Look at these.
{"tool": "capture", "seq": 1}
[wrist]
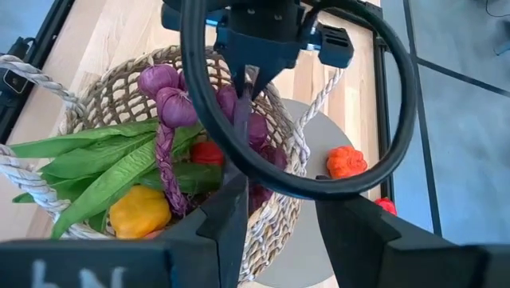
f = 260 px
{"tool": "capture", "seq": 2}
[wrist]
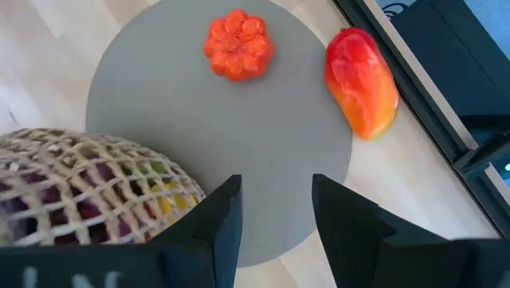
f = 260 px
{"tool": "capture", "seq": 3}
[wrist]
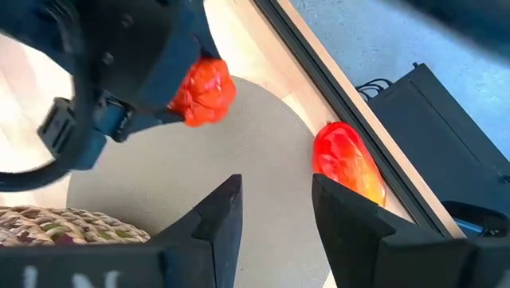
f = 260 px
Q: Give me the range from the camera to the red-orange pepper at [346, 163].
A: 26.4 cm
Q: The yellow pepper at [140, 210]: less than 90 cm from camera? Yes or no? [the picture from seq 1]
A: Yes
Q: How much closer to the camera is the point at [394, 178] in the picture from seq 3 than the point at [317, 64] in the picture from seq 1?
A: 35.5 cm
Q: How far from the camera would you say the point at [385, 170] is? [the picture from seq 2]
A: 31.0 cm
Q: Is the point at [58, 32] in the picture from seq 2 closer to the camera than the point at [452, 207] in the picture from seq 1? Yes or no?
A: Yes
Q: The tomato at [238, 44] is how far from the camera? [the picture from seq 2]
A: 27.8 cm
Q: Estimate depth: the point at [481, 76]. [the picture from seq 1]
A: 231.5 cm
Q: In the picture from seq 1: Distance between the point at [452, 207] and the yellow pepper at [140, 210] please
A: 205.4 cm
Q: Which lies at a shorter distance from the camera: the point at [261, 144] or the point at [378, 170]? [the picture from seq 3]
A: The point at [378, 170]
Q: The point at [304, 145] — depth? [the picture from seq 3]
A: 32.3 cm
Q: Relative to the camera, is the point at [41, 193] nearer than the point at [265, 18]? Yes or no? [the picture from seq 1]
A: Yes
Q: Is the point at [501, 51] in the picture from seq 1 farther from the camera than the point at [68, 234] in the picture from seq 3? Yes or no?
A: Yes
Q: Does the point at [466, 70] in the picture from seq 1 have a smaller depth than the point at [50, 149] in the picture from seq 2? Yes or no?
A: No
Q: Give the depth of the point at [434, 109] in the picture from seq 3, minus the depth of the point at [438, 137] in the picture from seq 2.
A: 31.7 cm
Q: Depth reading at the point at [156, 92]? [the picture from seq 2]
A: 35.5 cm
